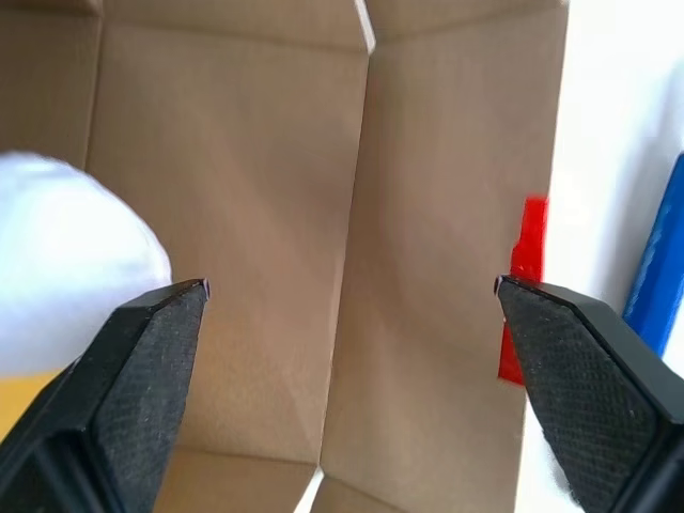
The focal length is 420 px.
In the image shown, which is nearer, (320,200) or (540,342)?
(540,342)

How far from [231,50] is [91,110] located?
58 millimetres

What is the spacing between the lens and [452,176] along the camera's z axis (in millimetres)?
146

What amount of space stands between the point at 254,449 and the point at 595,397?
0.425 ft

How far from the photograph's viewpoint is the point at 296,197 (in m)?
0.165

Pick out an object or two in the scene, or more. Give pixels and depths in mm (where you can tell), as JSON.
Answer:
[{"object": "blue cutter", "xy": [655, 267]}, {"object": "red tape", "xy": [528, 250], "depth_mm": 122}, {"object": "box", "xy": [257, 213], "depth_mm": 163}]

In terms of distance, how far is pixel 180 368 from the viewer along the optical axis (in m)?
0.082

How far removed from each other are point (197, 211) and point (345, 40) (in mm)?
88

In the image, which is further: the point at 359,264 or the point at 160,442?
the point at 359,264

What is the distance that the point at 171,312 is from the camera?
0.260 feet

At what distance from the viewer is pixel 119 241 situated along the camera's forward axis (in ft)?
0.324

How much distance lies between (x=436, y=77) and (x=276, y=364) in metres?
0.124

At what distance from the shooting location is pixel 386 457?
6.06 inches

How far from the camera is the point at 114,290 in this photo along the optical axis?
9.4cm

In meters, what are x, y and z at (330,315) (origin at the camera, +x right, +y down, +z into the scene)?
(-0.001, 0.023, 0.164)

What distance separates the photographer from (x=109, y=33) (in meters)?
0.160

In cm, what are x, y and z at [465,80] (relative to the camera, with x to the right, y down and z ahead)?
(4.6, -6.2, 14.7)
